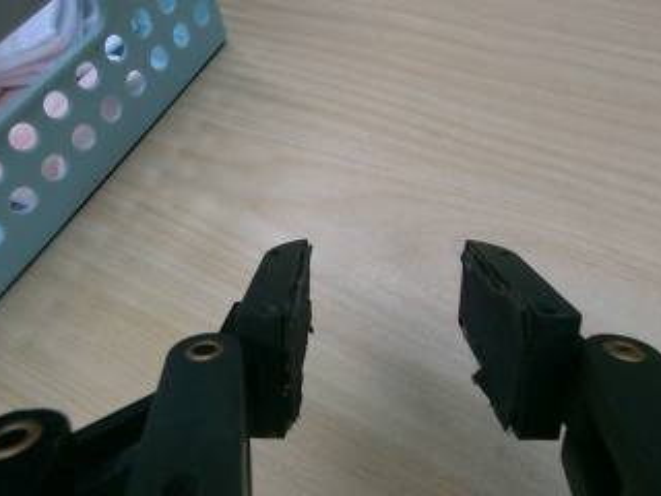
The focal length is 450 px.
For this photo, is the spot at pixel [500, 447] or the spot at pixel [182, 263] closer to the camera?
The spot at pixel [500, 447]

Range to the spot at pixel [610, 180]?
About 15.9 cm

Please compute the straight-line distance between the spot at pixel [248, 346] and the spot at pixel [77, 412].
About 10.0 cm

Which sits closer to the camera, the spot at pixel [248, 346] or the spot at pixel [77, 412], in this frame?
The spot at pixel [248, 346]

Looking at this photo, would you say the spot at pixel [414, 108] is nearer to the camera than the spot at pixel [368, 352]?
No

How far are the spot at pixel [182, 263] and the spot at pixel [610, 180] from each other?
About 15.7 cm

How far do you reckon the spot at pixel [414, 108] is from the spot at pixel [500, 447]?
About 13.0 cm

